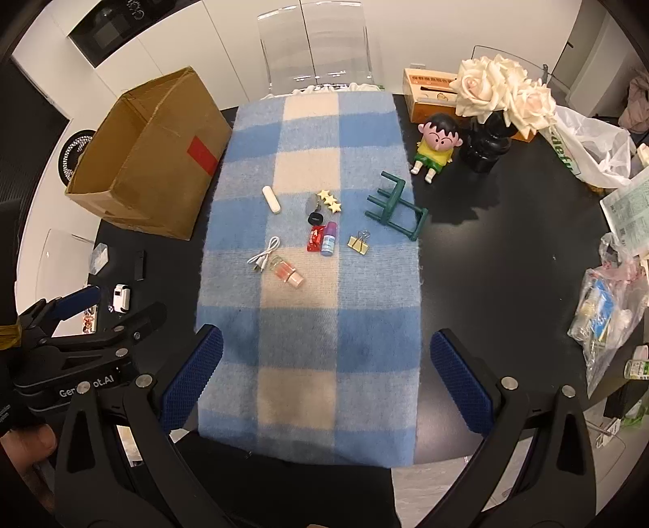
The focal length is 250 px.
the blue checked blanket at x=308, y=345 depth from viewpoint: 375 mm
the white tube at x=272, y=199 depth: 442 mm
the cartoon doll at x=436, y=146 depth value: 377 mm
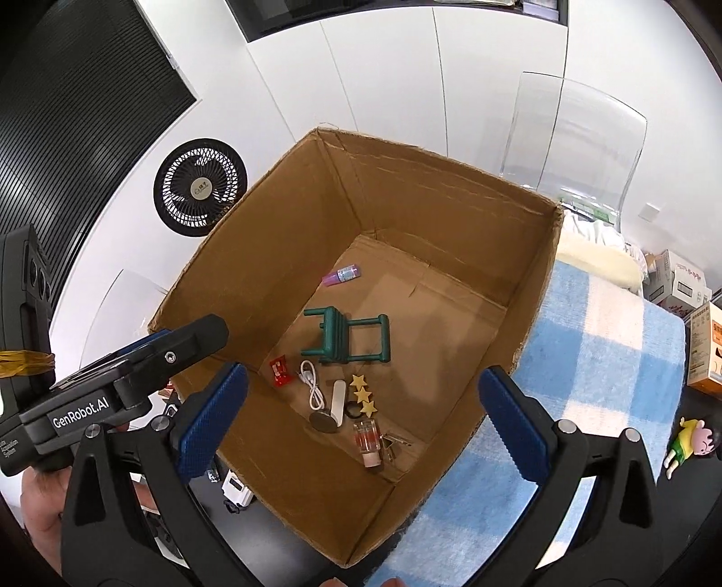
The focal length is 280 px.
point x=379, y=280 depth from viewpoint: 408 mm
the blue checked cloth at x=587, y=361 depth: 283 mm
point x=143, y=393 depth value: 71 mm
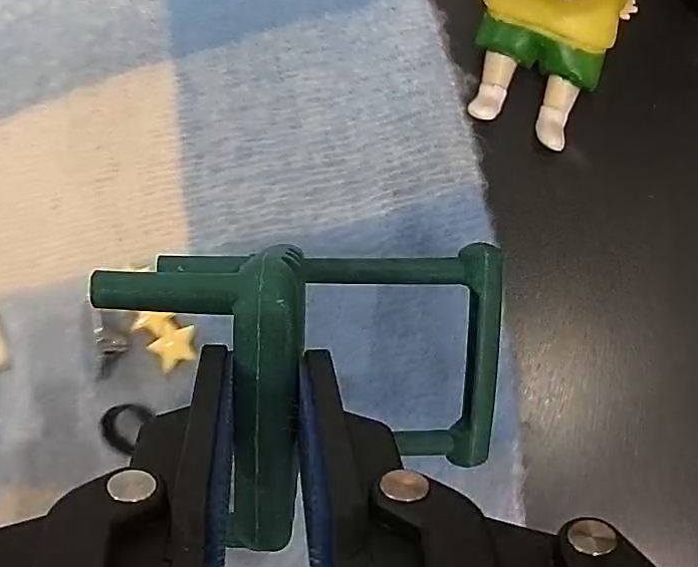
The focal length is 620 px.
the small green toy stool at x=270, y=335 depth from viewpoint: 116 mm
point x=367, y=304 depth: 255 mm
point x=145, y=521 depth value: 75 mm
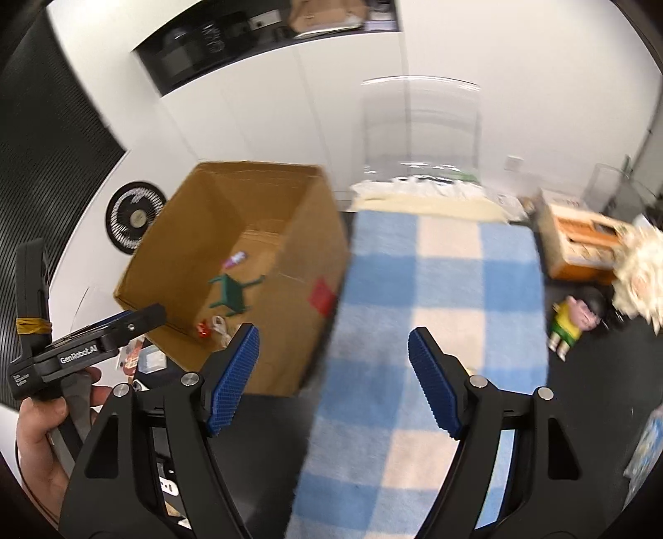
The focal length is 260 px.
the box at x=291, y=282 depth from viewpoint: 289 mm
the blue checked cloth at x=435, y=314 depth: 397 mm
point x=436, y=83 depth value: 667 mm
